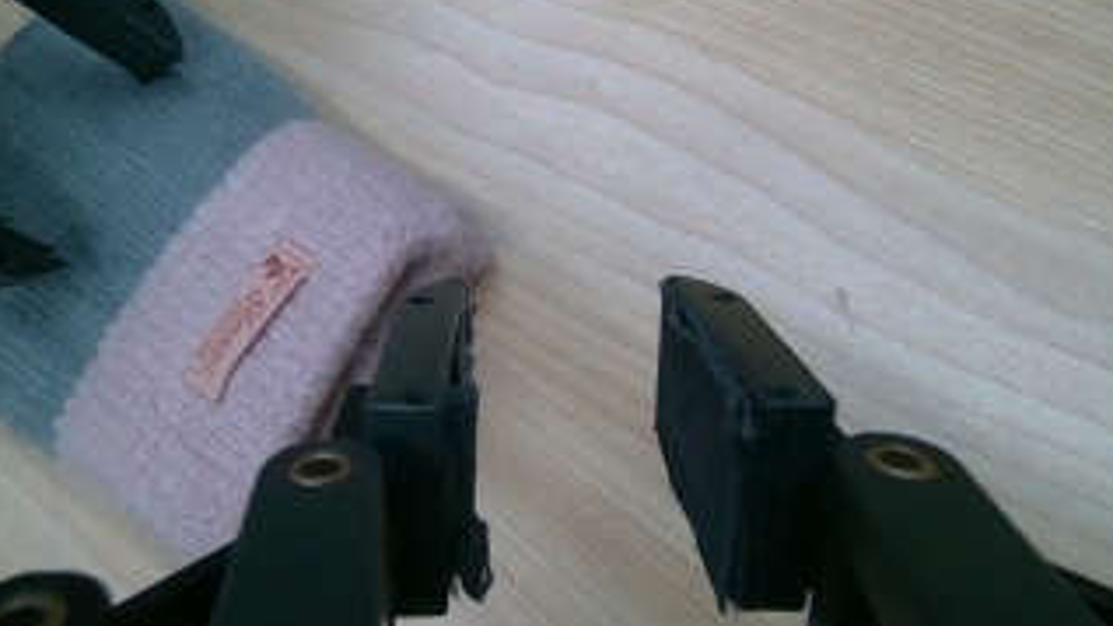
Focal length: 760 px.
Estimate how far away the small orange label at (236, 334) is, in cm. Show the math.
Physical size ~ 3.1 cm
Endpoints: (199, 387), (297, 250)
Size in the image = sqrt((297 - 199)**2 + (387 - 250)**2) = 168 px
Depth = focal length * physical size / size in the image = 760 * 3.1 / 168 = 14.0 cm
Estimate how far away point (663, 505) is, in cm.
15.3
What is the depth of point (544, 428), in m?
0.162
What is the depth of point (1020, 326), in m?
0.153
